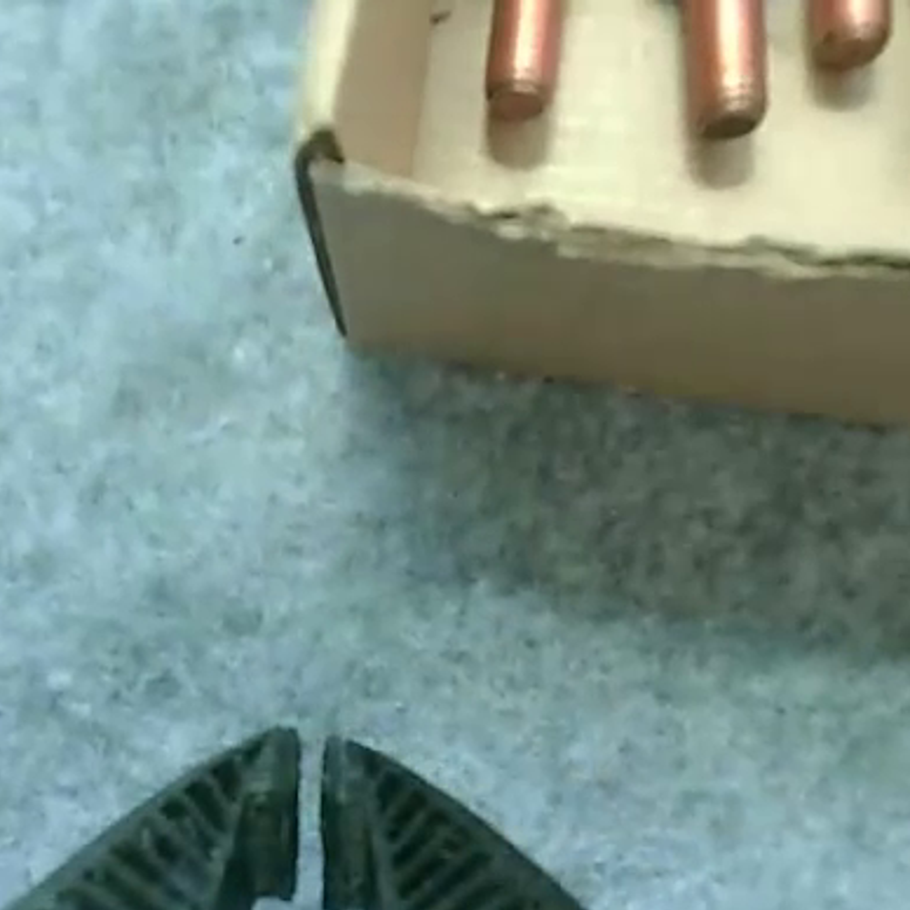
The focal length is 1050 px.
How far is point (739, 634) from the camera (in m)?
0.141
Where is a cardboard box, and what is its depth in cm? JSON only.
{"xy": [815, 268], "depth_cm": 9.6}
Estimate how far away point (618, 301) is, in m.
0.111
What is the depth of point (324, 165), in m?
0.101
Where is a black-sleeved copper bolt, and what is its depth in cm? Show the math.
Pixel: (732, 36)
Edges: (686, 71), (766, 67)
Apparent size = sqrt((766 - 686)**2 + (71 - 67)**2) = 80 px
Physical size ~ 1.0 cm
Distance = focal length * physical size / apparent size = 1050 * 1.0 / 80 = 13.1 cm
